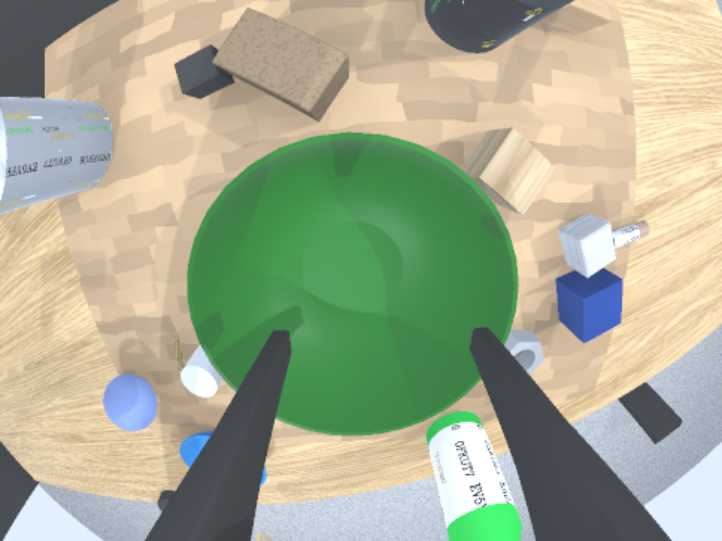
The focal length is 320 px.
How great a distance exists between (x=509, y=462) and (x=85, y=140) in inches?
76.46

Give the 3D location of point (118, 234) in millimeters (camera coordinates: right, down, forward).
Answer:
(-196, -30, 211)

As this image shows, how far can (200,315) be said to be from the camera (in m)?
0.164

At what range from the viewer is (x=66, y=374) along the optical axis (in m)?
0.264

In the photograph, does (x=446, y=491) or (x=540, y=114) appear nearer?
(x=540, y=114)

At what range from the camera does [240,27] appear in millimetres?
125

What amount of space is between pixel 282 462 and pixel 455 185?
0.322 metres

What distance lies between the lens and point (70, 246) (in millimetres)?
212

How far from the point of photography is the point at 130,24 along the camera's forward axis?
6.01 inches

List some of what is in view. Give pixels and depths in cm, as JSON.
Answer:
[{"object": "block", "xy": [509, 169], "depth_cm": 16.9}, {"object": "box", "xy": [284, 63], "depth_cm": 13.4}, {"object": "bottle", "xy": [473, 491], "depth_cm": 19.7}, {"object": "cube", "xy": [589, 303], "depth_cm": 19.8}, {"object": "bowl", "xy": [354, 279], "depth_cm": 22.6}, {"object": "nut", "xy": [525, 342], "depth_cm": 23.2}]

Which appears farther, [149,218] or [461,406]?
[461,406]

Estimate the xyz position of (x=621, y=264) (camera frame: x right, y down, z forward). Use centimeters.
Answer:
(24.2, -0.7, 23.4)

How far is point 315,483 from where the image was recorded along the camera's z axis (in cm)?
32.0

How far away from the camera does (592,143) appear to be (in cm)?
19.7

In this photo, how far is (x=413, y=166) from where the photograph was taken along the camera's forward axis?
0.526 ft

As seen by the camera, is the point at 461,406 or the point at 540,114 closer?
the point at 540,114

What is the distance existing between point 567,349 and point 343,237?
237 millimetres

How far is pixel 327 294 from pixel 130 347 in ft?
0.670
